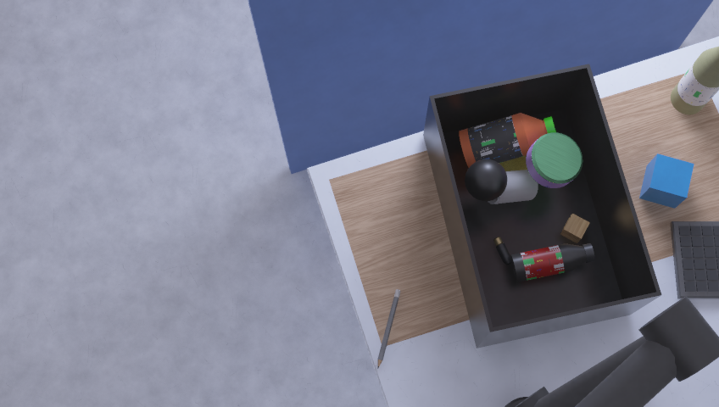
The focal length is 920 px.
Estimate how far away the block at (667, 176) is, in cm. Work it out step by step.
True span: about 8.0 cm
Edges: (660, 203), (673, 157)
Span in the image = sqrt((673 - 660)^2 + (203 - 157)^2) = 48 px
Depth = focal length * true span / span in the image = 920 * 8.0 / 48 = 153.3 cm
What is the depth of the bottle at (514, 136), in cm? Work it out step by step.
True span: about 15.2 cm
Edges: (462, 151), (554, 125)
Span in the image = sqrt((554 - 462)^2 + (151 - 125)^2) = 96 px
Depth = focal length * true span / span in the image = 920 * 15.2 / 96 = 145.7 cm
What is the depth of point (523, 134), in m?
1.479
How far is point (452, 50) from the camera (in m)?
1.945
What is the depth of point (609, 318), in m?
1.496
